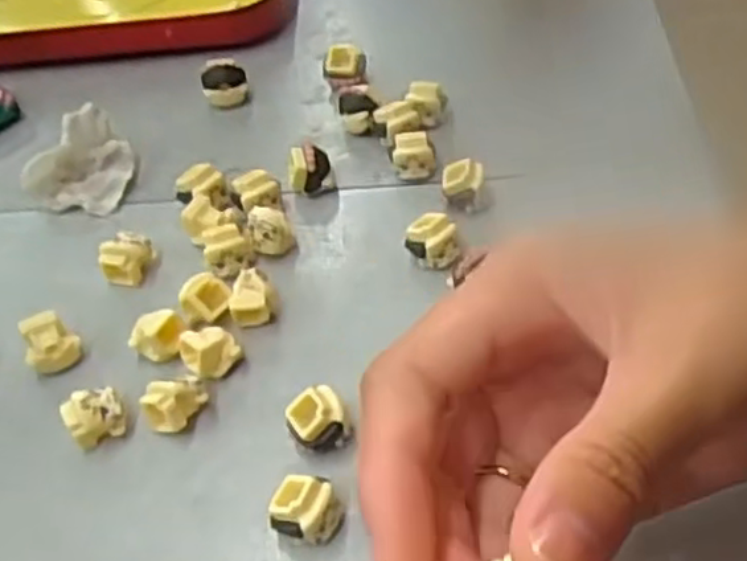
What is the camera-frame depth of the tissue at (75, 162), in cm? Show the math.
Edges: (106, 114), (37, 203)
Real span across the line of sight ≈ 3.8 cm
Apparent span = √((106 - 37)² + (203 - 114)²) = 113 px
Focal length ≈ 880 px
Depth = focal length · real span / apparent span = 880 · 3.8 / 113 = 29.6 cm
